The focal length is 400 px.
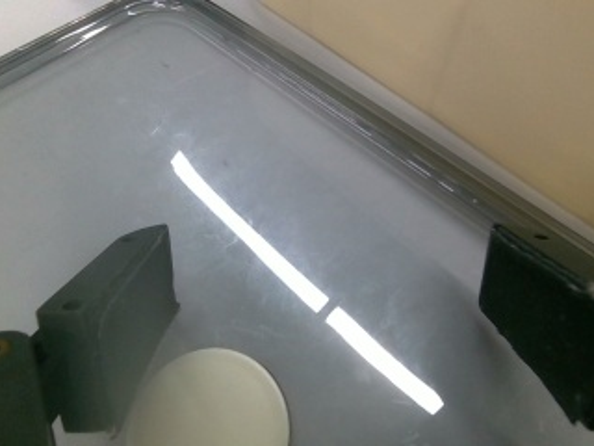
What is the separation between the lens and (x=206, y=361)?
0.10 metres

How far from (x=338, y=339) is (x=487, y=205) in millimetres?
61

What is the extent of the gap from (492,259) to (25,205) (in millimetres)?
130

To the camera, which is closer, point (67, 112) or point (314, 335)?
point (314, 335)

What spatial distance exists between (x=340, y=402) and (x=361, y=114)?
9.2 cm

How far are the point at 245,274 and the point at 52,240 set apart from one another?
0.189 feet

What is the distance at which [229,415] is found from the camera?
0.297 ft

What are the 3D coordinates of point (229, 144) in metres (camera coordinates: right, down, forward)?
(-0.023, -0.026, 0.134)

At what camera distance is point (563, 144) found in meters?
0.10

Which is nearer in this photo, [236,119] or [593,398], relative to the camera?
[593,398]

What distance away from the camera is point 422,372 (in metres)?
0.10

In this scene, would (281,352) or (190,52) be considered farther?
(190,52)

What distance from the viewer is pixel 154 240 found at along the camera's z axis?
8.1 cm

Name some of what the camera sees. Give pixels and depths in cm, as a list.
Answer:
- white round disc (208, 398): 9.2 cm

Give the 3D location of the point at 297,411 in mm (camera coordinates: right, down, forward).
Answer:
(0, 44, 94)

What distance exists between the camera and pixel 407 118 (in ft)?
0.45

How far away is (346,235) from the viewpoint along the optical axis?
117mm

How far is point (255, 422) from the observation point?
0.09 m
